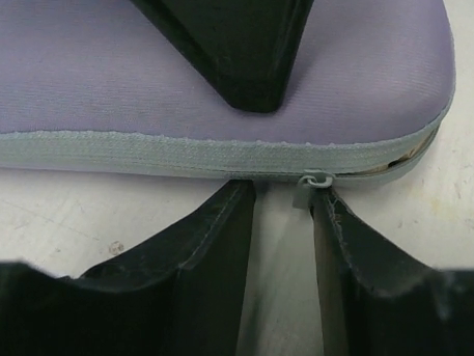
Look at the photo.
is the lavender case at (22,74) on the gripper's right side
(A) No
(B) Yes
A
